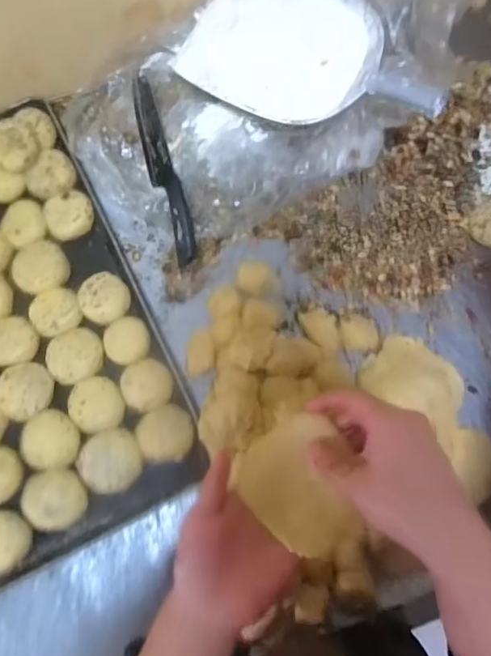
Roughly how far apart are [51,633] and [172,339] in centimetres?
37.3

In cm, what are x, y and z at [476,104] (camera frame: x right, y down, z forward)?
(33.1, -32.3, 73.1)

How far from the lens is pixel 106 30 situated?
24.97 inches

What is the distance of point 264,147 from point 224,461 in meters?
0.382

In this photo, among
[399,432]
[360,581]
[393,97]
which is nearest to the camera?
[399,432]

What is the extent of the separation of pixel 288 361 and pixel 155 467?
208 mm

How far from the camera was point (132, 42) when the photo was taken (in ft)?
2.167

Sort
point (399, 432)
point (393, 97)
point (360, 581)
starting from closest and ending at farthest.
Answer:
point (399, 432)
point (393, 97)
point (360, 581)

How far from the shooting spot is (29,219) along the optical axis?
66.5cm

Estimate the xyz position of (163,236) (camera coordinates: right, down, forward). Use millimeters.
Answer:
(-115, -128, 703)

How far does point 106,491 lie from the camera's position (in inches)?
24.20

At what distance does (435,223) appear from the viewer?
69.6cm

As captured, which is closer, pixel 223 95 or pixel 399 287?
pixel 223 95

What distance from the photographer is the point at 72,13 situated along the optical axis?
1.967 ft

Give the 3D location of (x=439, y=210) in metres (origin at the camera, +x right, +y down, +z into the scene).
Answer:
(0.263, -0.160, 0.696)

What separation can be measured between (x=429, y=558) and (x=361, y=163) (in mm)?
456

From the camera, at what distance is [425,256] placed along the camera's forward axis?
688 mm

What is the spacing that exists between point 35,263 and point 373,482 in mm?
500

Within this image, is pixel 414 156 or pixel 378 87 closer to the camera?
pixel 378 87

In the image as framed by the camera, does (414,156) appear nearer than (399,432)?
No

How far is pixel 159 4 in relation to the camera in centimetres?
63.1

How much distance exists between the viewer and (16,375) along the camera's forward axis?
62.4cm

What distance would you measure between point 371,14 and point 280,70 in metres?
0.118
